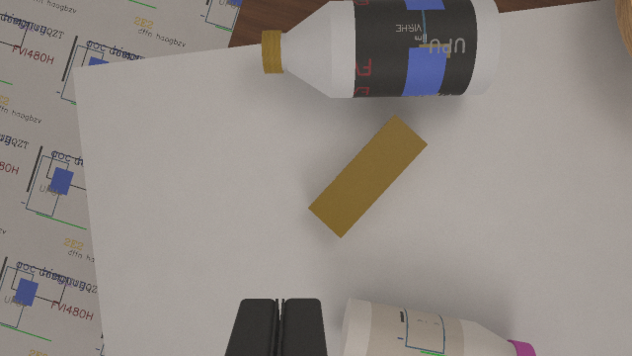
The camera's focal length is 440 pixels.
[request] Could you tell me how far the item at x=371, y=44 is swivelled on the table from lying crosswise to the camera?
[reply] 1°
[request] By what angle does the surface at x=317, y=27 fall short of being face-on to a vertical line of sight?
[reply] 37°
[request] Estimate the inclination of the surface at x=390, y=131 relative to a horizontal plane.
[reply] 1°
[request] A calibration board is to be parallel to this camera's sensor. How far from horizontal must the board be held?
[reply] 1°
